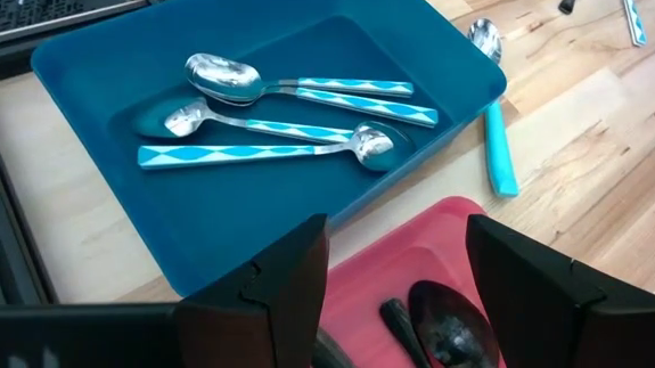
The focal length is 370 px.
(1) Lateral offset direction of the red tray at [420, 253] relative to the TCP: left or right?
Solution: Right.
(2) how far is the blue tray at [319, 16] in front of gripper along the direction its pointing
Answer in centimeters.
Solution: 27.9 centimeters.
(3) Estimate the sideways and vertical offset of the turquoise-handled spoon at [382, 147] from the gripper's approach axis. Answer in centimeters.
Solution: 0.3 centimeters to the right; 3.0 centimeters down.
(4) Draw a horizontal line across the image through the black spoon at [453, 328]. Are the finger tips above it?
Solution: Yep.
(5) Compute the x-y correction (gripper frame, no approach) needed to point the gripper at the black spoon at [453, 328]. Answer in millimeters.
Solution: 47 millimeters to the right; 123 millimeters down.
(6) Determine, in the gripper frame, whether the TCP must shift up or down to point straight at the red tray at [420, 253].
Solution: Down.
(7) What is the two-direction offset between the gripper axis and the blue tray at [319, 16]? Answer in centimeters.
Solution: 5.4 centimeters to the left; 7.0 centimeters up.
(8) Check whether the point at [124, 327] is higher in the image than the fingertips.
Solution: Nope.
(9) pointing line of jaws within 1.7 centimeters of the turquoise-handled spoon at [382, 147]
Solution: Nope.
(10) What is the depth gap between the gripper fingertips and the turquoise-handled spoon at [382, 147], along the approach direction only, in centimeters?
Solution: 18.2 centimeters.
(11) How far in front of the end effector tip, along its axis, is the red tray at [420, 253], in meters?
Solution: 0.135 meters.
